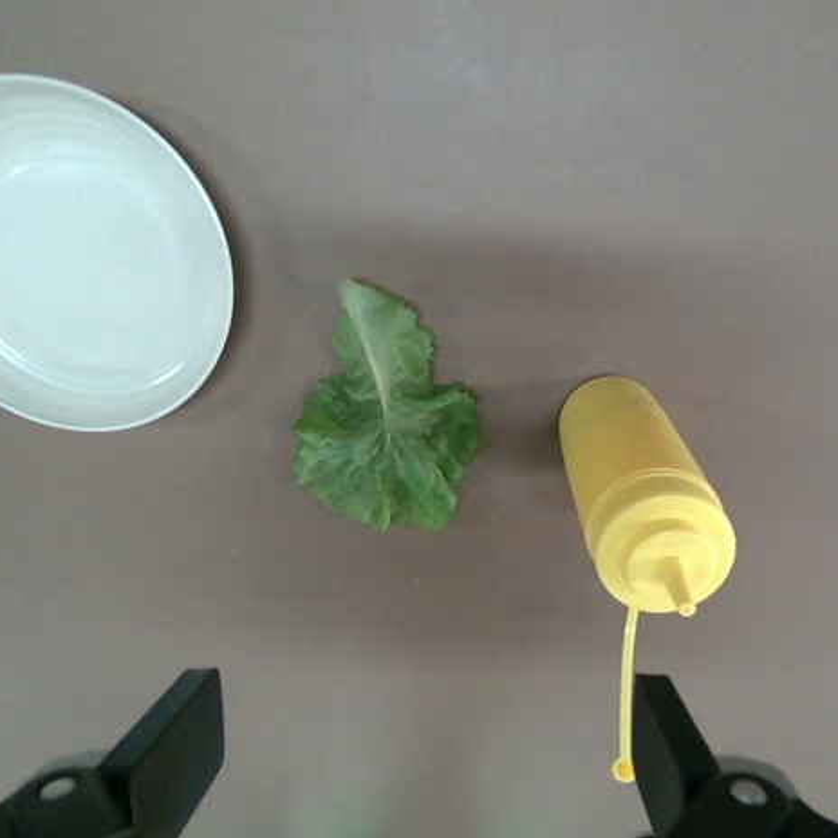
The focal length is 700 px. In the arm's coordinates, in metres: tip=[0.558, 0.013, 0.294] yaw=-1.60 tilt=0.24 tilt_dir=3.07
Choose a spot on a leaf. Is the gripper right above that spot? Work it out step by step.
Leaf: pixel (387, 434)
Going straight down, the gripper lands at: (462, 365)
Offset right in the picture: about -0.048 m
Offset up in the picture: about -0.039 m
Picture right, in the arm's axes = (cos(yaw), sin(yaw)) = (cos(-1.60), sin(-1.60)) = (-0.029, -1.000)
Picture up, in the arm's axes = (-sin(yaw), cos(yaw)) = (1.000, -0.029)
Move = offset right * picture right + offset up * picture up = -0.048 * (-0.029, -1.000) + (-0.039) * (1.000, -0.029) = (-0.038, 0.049) m
Goal = tip + move = (0.558, 0.013) + (-0.038, 0.049) = (0.520, 0.062) m
Length of the move = sqrt((-0.038)^2 + 0.049^2) = 0.062 m
Lined up (within 0.02 m)? 0.062 >= 0.02, so no
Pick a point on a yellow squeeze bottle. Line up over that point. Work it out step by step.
Yellow squeeze bottle: pixel (660, 533)
Going straight down, the gripper lands at: (462, 365)
Offset right in the picture: about 0.086 m
Offset up in the picture: about -0.030 m
Picture right, in the arm's axes = (cos(yaw), sin(yaw)) = (cos(-1.60), sin(-1.60)) = (-0.029, -1.000)
Picture up, in the arm's axes = (-sin(yaw), cos(yaw)) = (1.000, -0.029)
Move = offset right * picture right + offset up * picture up = 0.086 * (-0.029, -1.000) + (-0.030) * (1.000, -0.029) = (-0.032, -0.085) m
Goal = tip + move = (0.558, 0.013) + (-0.032, -0.085) = (0.526, -0.072) m
Length of the move = sqrt((-0.032)^2 + (-0.085)^2) = 0.091 m
Already lined up (within 0.02 m)? 0.091 >= 0.02, so no
